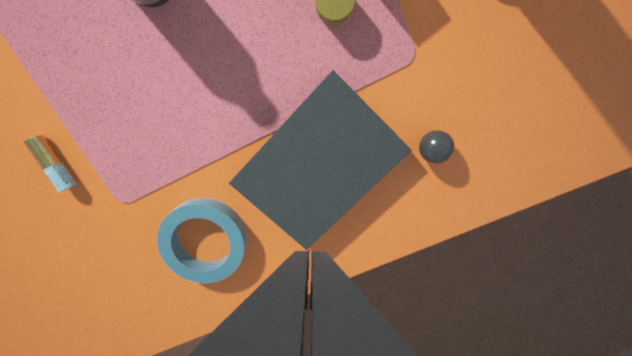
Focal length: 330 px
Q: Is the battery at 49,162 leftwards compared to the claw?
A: yes
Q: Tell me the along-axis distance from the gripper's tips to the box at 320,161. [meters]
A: Around 0.235m forward.
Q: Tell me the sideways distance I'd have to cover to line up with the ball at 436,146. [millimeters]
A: 138mm right, roughly.
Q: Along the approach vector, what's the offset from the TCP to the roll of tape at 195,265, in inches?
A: Around 9.9in forward.
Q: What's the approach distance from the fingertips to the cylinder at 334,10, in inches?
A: About 8.9in.
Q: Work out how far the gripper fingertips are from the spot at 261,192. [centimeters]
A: Roughly 24.8cm.
